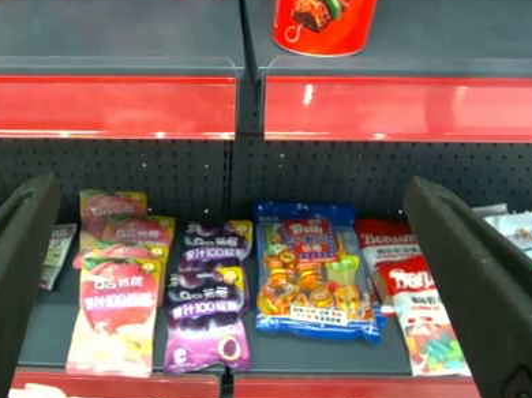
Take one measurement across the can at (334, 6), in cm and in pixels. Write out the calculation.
Physical span: about 6.3 cm
Endpoints: (276, 6), (374, 6)
Apparent span = 374 - 276 = 98 px
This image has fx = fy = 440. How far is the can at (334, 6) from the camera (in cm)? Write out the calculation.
Depth = focal length * physical span / apparent span = 440 * 6.3 / 98 = 28.3 cm
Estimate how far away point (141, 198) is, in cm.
73.1
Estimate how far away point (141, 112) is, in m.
0.282
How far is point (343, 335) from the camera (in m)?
0.578
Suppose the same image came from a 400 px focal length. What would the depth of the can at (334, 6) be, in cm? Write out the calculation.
Depth = focal length * physical span / apparent span = 400 * 6.3 / 98 = 25.7 cm
